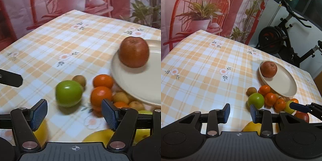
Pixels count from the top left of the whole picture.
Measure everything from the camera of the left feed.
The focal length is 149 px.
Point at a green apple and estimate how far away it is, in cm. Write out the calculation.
Position in the image: (69, 93)
Opposite edges: (55, 93), (82, 93)
Span in pixels = 82 - 55 = 27 px
Real span: about 4.5 cm
Distance from the camera = focal length * real span / span in pixels = 149 * 4.5 / 27 = 24.8 cm
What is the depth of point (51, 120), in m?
0.240
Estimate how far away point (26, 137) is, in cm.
6.3
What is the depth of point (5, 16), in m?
0.629
